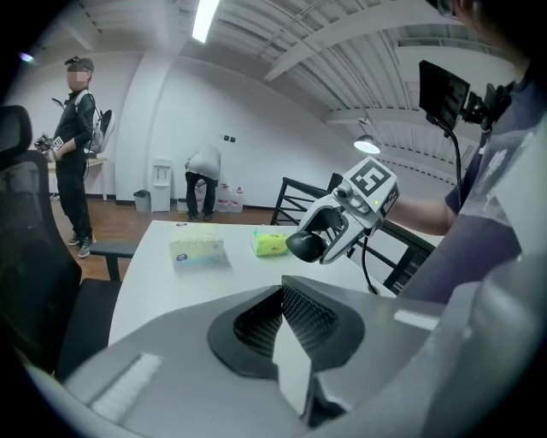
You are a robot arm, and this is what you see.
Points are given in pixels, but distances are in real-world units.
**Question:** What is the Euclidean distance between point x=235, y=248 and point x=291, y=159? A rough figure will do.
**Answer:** 278 centimeters

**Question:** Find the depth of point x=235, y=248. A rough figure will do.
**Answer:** 42 centimeters

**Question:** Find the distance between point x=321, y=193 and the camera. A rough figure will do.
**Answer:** 115 centimeters

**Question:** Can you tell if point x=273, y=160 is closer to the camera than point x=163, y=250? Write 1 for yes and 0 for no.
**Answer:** 0

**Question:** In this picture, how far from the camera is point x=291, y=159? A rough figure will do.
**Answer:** 277 centimeters

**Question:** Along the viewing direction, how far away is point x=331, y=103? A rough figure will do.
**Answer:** 247 centimeters

